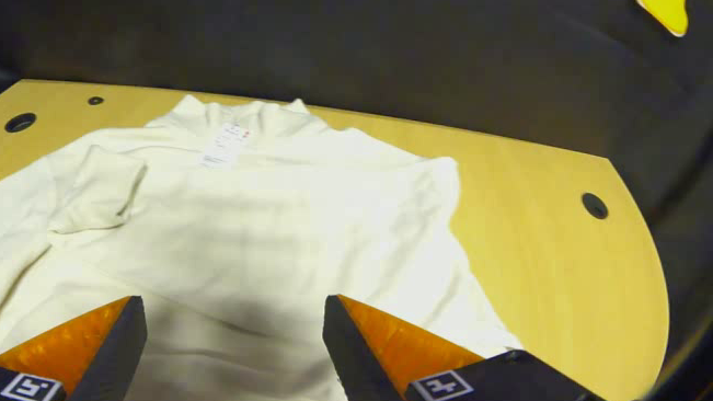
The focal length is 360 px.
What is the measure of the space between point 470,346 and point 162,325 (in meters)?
0.232

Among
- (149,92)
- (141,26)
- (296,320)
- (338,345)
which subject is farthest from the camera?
(149,92)

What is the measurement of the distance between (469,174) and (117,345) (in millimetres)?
413

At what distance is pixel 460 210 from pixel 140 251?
0.319 meters

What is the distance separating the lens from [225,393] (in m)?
0.185

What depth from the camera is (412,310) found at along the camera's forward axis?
260 millimetres

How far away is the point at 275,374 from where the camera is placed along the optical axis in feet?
0.681

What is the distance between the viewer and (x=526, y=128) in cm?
49.9

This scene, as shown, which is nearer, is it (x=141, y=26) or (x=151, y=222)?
(x=151, y=222)

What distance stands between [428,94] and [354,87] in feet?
0.332

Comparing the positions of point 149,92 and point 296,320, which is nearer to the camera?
point 296,320

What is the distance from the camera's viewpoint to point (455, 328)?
0.255 metres

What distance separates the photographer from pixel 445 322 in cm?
25.5

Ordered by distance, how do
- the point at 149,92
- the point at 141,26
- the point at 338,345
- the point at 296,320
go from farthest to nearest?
the point at 149,92 > the point at 141,26 > the point at 296,320 > the point at 338,345

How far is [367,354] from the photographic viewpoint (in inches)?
4.34

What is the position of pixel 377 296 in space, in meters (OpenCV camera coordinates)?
(0.021, 0.083, 0.267)

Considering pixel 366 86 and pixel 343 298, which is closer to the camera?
pixel 343 298

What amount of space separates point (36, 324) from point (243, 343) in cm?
15.4

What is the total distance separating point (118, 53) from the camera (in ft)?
1.133

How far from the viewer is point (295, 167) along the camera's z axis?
36.0cm

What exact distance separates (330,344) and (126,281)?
180 millimetres

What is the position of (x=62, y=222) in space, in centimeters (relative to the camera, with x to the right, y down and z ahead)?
(-23.9, 3.1, 21.9)

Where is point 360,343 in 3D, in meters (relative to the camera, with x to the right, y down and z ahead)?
(0.006, 0.057, 0.117)
